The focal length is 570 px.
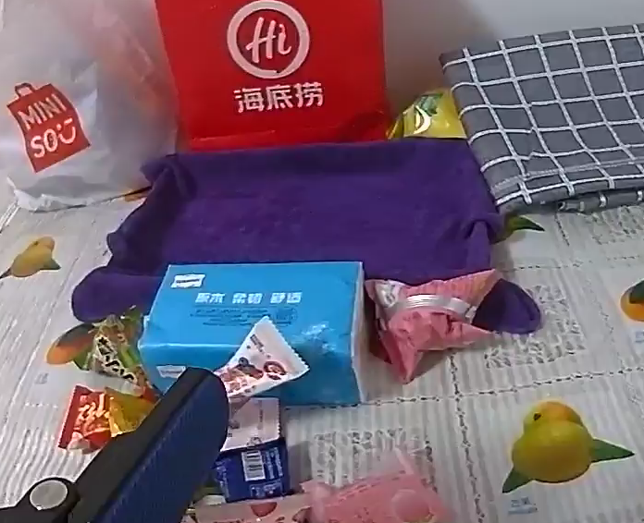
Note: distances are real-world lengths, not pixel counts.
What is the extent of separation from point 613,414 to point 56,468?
0.40 m

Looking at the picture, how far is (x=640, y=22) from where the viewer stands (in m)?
0.56

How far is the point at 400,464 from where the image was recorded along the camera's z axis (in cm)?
34.4

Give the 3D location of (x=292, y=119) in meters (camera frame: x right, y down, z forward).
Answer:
(-0.034, -0.149, 0.596)

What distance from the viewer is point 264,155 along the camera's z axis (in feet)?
2.00

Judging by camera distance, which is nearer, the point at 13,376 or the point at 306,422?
the point at 306,422

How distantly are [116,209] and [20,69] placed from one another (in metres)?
0.19

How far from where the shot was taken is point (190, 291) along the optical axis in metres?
0.41

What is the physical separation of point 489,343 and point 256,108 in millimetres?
348

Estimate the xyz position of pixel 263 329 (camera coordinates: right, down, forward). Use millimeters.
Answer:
(-35, 39, 333)

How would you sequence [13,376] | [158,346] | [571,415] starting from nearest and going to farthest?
[571,415] → [158,346] → [13,376]

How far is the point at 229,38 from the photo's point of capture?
21.23 inches

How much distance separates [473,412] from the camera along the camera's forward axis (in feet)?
1.20

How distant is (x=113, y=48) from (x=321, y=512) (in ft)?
1.63

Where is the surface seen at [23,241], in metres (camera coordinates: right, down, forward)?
(-0.359, -0.015, 0.612)

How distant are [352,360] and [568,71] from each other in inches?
16.92

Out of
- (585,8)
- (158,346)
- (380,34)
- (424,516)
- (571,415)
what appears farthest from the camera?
(585,8)

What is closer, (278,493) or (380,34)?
(278,493)

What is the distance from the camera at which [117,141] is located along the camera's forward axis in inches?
23.55

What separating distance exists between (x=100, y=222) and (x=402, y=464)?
441 millimetres

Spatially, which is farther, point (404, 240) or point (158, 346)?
point (404, 240)

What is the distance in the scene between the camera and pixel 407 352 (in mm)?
389

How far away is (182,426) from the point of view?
3.95 inches
